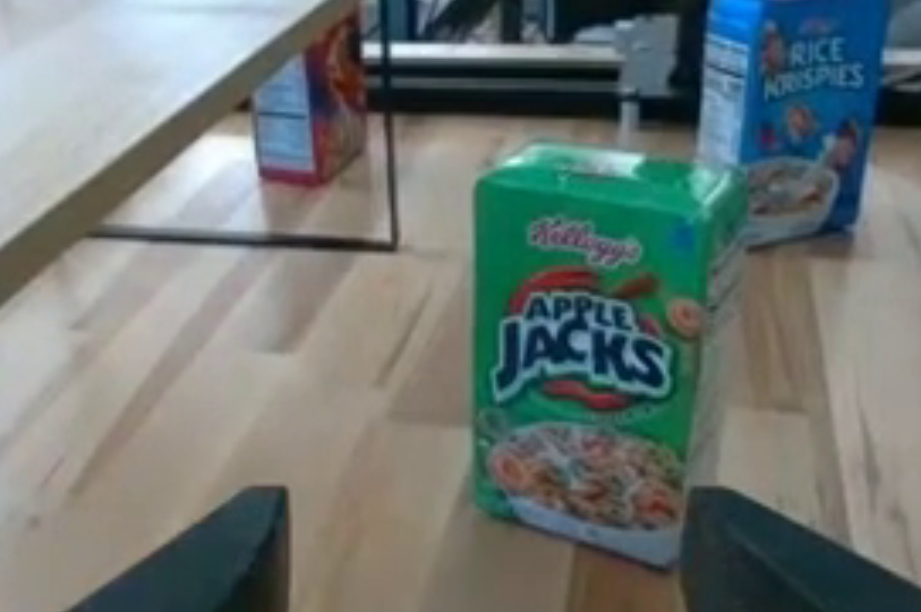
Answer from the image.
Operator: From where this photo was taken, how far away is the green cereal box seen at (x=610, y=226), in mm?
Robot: It's roughly 306 mm from the lens.
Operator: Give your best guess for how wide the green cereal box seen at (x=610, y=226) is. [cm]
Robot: Probably around 7.3 cm.
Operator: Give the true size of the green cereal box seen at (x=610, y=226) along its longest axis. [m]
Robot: My estimate is 0.122 m.
